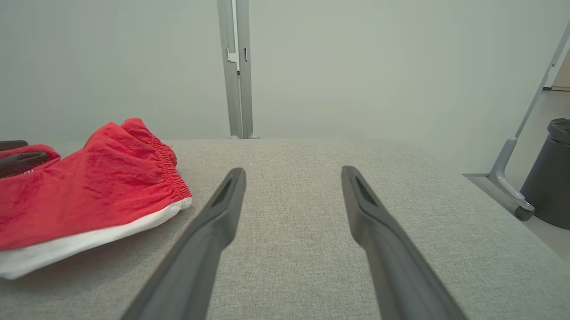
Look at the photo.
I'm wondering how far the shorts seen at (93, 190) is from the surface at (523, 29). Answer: Around 108.5 centimeters.
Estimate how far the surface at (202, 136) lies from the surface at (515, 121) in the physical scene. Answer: Around 108.7 centimeters.
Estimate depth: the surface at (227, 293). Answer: Around 20.8 centimeters.
